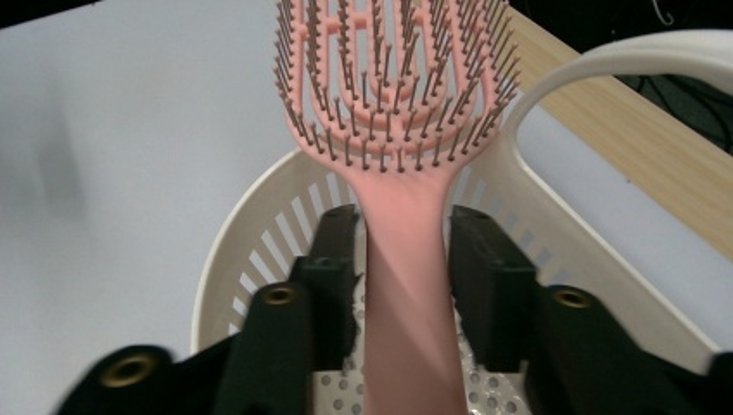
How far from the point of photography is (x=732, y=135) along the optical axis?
108.2cm

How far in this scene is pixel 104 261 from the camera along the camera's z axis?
217mm

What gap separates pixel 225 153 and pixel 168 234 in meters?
0.07

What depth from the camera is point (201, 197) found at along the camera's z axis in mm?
239

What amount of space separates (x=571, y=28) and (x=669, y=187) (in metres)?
1.13

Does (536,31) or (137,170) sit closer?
(137,170)

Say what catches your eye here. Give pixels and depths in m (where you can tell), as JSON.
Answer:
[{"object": "basket", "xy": [260, 251], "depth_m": 0.105}, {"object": "brush handle", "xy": [407, 286]}]

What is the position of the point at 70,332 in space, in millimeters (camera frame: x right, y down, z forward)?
(-156, 66, 196)

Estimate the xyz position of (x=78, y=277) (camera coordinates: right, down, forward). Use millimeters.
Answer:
(-164, 40, 213)

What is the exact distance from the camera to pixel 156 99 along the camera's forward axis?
11.37 inches

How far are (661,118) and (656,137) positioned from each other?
0.073 ft

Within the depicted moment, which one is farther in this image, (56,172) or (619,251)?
(56,172)

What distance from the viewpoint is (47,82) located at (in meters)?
0.30

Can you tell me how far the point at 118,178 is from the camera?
0.817ft

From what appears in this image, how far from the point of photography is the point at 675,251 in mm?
208

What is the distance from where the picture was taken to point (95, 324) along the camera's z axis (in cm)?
19.8

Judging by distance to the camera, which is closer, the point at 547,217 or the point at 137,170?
the point at 547,217

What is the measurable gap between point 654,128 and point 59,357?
0.41 metres
